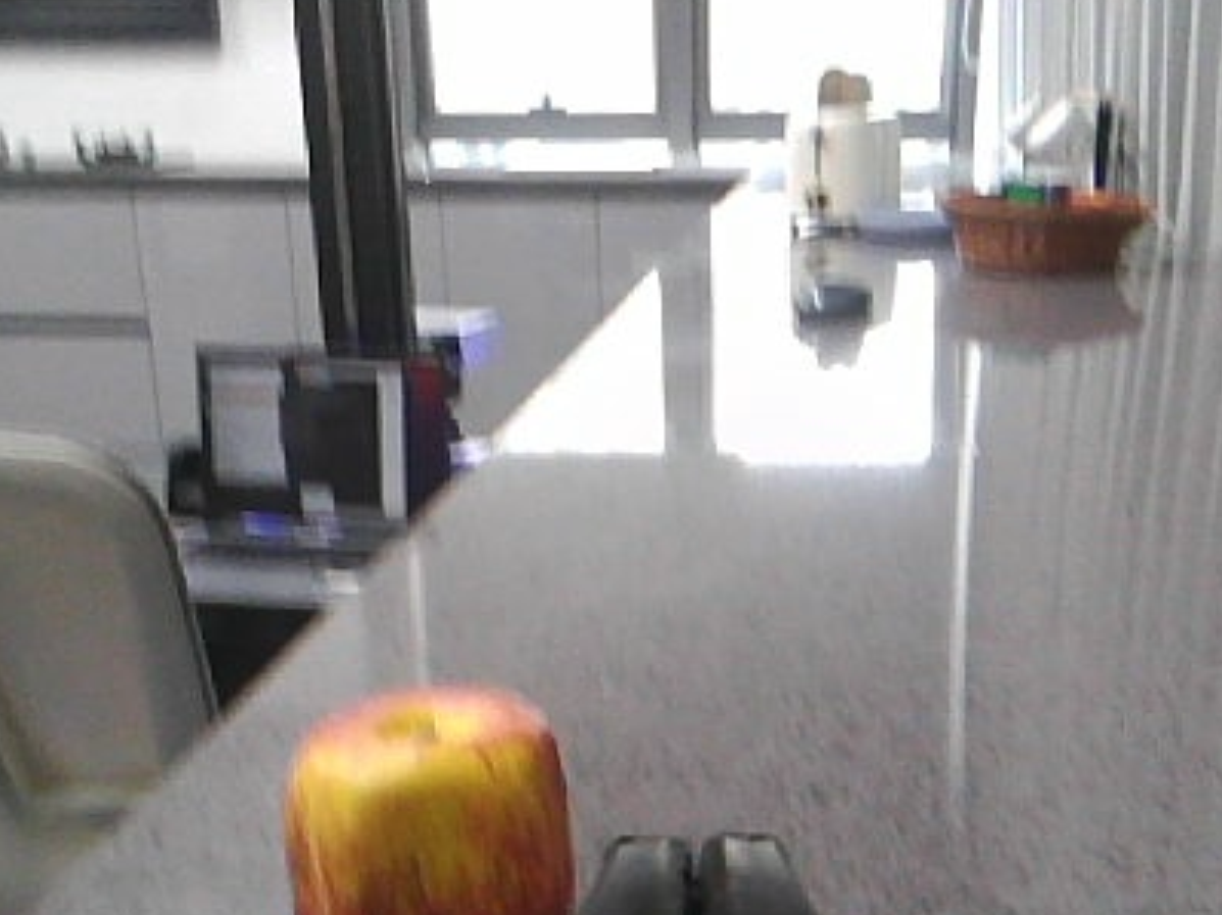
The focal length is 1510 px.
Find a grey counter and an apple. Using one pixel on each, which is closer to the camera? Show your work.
Grey counter: at (1162, 680), depth ≈ 55.6 cm
Apple: at (433, 852), depth ≈ 32.8 cm
Depths: 32.8 < 55.6
Closer to the camera: apple
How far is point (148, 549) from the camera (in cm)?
87.1
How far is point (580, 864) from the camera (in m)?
0.426
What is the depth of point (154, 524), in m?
0.870
